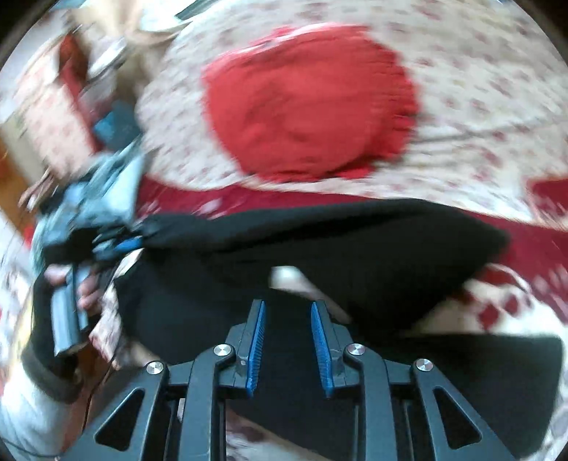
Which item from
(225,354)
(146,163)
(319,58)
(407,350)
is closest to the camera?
(225,354)

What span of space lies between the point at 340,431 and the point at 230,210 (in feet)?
1.069

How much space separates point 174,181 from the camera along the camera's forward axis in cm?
59.3

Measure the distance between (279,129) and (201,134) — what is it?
1.092ft

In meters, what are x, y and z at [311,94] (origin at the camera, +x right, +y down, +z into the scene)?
(0.043, -0.219, 0.311)

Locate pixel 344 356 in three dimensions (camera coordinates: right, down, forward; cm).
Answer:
(2.3, 4.7, 7.3)

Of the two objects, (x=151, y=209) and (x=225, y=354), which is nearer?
(x=225, y=354)

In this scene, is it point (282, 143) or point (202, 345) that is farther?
point (282, 143)

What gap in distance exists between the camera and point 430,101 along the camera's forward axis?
30.2cm

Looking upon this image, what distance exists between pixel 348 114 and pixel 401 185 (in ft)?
0.475

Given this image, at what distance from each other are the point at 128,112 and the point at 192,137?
0.638 meters

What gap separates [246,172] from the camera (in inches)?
20.28

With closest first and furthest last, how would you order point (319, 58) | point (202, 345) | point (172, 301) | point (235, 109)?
1. point (202, 345)
2. point (172, 301)
3. point (319, 58)
4. point (235, 109)

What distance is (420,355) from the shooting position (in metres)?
0.127

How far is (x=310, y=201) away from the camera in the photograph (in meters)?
0.311

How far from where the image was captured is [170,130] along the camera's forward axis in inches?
25.68

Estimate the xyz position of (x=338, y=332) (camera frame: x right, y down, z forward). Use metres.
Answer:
(0.024, 0.044, 0.089)

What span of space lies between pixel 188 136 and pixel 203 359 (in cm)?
69.2

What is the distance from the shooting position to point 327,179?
0.411 metres

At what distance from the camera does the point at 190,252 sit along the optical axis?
25.9 centimetres

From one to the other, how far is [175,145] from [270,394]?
29.20 inches

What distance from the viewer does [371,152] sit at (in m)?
0.359

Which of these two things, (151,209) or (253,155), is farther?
(151,209)
